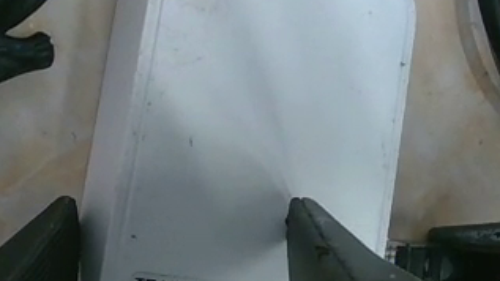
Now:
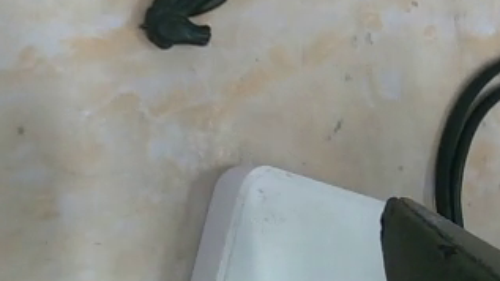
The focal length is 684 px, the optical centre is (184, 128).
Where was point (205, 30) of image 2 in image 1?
[41, 40]
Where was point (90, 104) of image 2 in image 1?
out of view
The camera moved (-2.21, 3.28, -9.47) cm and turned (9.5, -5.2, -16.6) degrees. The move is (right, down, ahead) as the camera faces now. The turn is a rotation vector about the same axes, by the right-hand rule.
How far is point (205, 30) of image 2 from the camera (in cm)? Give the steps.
Match in image 1: (41, 40)
Lens distortion: small
Without the rotation = (41, 40) rotated by (-9.5, 5.2, 16.6) degrees = (119, 125)
Disparity in y = 125 - 30 = 95 px
Pixels from centre = 125 - 128 = -3 px
Depth = (focal length * move down - pixels from centre * move ahead) / disparity = (684 * 3.28 - (-3) * (-9.47)) / 95 = (2243.52 - 28.41) / 95 = 2215.11 / 95 = 23.3 cm
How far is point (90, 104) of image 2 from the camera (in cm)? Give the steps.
Match in image 1: out of view, so can't triangulate
Depth by eye: about 23.4 cm
